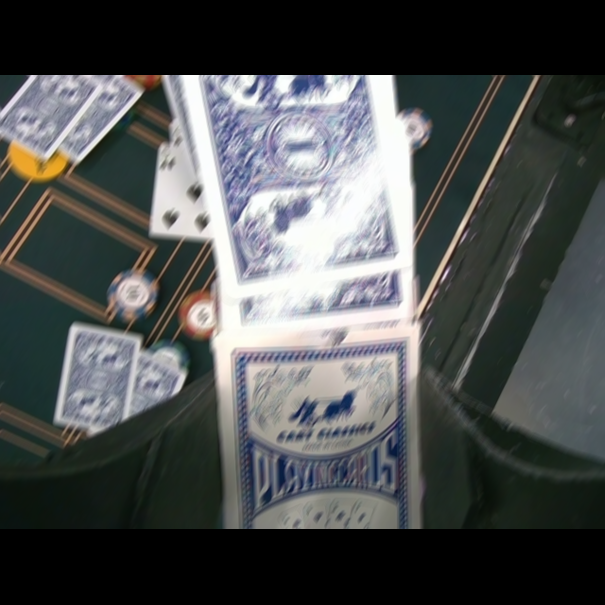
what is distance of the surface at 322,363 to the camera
12.1 centimetres
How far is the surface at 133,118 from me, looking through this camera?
39.9 centimetres
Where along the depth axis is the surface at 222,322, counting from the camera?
12.0 centimetres
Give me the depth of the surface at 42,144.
38.5 centimetres
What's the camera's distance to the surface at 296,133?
12.2 centimetres
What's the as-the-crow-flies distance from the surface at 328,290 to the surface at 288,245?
1.8 centimetres
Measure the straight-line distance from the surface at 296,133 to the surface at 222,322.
6.0 centimetres
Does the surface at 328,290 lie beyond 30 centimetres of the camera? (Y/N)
N
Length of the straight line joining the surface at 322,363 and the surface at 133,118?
37.5 centimetres
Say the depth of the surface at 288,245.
12.2 centimetres
